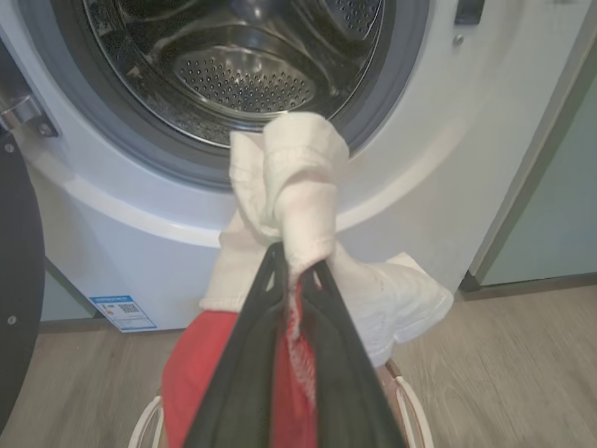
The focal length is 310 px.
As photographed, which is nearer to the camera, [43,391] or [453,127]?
[453,127]

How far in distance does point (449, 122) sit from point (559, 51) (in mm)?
103

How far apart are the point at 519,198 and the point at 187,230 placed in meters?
0.432

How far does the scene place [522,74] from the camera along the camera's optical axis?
261mm

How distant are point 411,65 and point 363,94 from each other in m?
0.051

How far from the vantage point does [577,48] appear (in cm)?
26.2

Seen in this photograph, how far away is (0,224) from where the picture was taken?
25.5 cm

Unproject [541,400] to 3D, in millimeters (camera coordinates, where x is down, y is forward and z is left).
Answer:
(272, 456, -375)

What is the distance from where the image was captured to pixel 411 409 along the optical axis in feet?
1.079

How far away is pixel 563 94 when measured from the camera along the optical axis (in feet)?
0.966

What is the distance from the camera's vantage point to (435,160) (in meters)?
0.327

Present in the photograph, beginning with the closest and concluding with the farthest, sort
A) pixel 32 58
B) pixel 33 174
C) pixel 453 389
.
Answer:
pixel 32 58 < pixel 33 174 < pixel 453 389

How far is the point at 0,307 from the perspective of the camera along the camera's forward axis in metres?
0.257

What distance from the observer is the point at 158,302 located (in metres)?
0.495

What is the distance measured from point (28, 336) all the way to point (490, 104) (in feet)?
1.622

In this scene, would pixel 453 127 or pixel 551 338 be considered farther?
pixel 551 338

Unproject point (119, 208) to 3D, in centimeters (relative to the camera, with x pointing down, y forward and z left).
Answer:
(-1.9, 36.4, 21.2)

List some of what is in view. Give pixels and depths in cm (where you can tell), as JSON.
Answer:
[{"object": "door", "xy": [7, 248], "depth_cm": 26.1}, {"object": "clothes", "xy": [287, 168]}]
